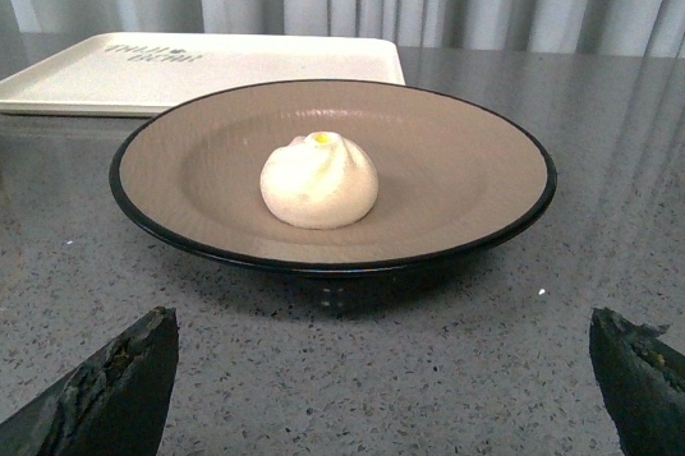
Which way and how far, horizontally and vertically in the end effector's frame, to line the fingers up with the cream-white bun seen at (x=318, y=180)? 1.4 centimetres left, 3.5 centimetres down
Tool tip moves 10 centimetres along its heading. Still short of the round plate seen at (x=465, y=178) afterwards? yes
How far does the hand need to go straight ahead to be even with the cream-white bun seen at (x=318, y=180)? 13.1 centimetres
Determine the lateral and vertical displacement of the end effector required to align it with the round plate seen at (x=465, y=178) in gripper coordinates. 6.5 centimetres right, 5.5 centimetres down
